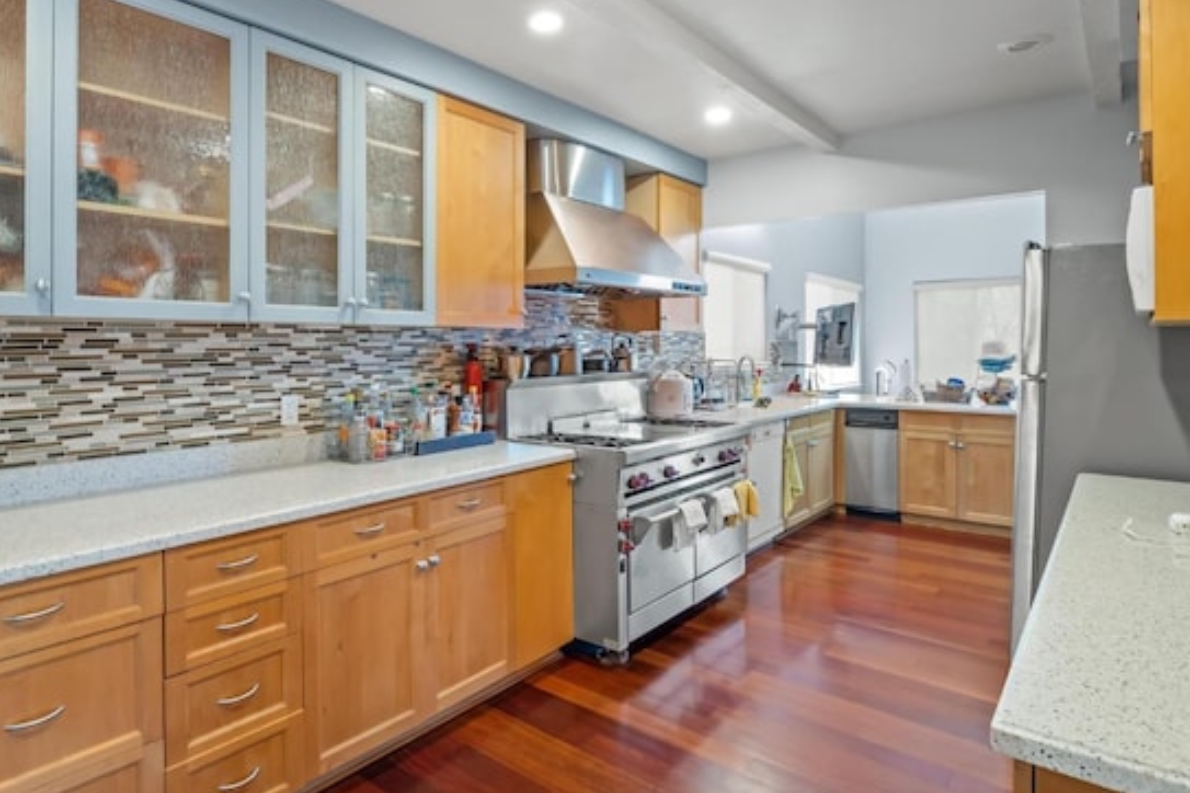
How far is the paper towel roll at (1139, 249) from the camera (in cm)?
167.2
